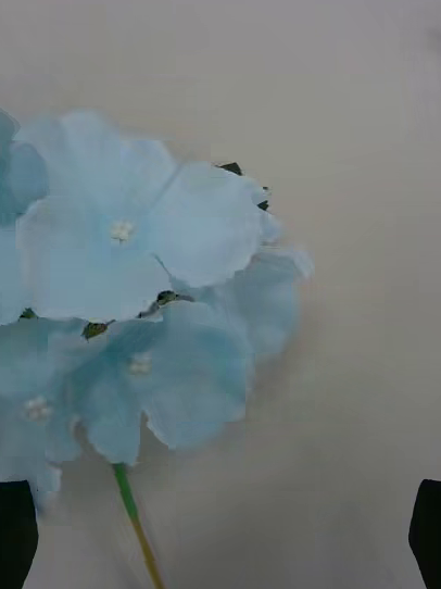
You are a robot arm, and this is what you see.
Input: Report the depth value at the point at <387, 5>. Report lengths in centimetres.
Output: That's 34.2 cm.
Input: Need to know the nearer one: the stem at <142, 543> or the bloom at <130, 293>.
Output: It looks like the bloom is nearer.
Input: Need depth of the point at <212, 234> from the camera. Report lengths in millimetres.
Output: Roughly 103 mm.
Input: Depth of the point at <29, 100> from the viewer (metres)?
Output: Roughly 0.207 m.
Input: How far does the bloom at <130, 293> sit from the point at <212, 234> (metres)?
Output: Somewhere around 0.026 m.
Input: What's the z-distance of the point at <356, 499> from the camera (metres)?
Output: Depth: 0.217 m.
